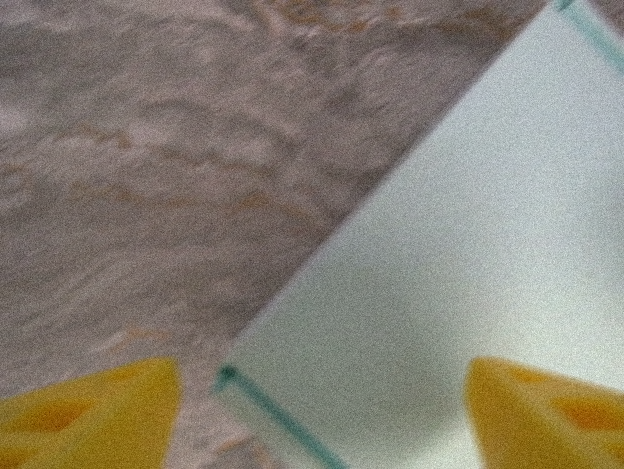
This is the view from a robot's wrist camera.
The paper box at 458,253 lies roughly 5.0 centimetres from the fingertips.
